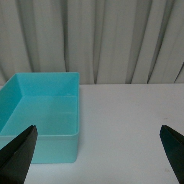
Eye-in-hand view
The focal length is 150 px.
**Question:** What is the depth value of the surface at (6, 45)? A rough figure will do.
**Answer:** About 22 inches

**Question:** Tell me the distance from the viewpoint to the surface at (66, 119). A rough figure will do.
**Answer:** About 19 inches

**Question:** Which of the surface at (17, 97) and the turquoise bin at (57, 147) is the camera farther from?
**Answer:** The surface at (17, 97)

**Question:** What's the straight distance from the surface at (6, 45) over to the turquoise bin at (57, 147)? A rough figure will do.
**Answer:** About 18 inches

